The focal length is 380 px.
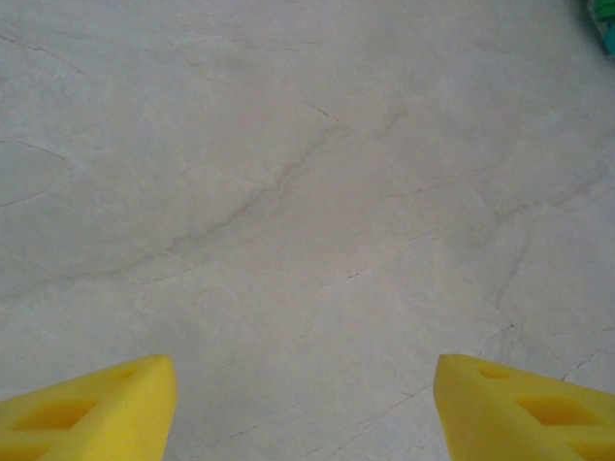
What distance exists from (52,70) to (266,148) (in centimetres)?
12.8

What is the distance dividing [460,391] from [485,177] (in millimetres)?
256

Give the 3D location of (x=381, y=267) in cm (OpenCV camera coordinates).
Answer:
(4.8, 2.4, 24.6)

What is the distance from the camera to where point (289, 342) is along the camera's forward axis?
21.4 cm

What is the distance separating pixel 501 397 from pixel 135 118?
225mm

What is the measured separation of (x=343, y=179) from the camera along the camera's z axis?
0.256 metres

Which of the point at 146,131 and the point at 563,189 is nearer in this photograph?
the point at 146,131

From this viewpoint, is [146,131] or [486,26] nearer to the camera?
[146,131]

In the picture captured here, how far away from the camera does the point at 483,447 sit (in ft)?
0.232

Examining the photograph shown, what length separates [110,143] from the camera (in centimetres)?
21.2

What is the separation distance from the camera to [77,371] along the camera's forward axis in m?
0.177

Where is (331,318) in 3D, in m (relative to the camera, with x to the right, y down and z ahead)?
(0.014, 0.052, 0.226)

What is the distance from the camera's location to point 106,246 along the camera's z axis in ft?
0.645

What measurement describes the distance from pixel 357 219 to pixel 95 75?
181 millimetres

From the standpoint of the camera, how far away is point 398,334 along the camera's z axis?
237mm

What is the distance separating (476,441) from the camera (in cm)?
7.3

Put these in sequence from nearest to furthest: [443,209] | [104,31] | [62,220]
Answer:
[62,220]
[104,31]
[443,209]

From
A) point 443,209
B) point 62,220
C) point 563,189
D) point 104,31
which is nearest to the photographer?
point 62,220

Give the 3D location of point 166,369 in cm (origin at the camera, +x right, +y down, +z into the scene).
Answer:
(-3.3, 3.2, 8.7)

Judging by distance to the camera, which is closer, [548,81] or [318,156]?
[318,156]

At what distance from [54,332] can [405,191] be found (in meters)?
0.224

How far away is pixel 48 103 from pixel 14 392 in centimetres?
14.9

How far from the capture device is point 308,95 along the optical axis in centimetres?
26.6
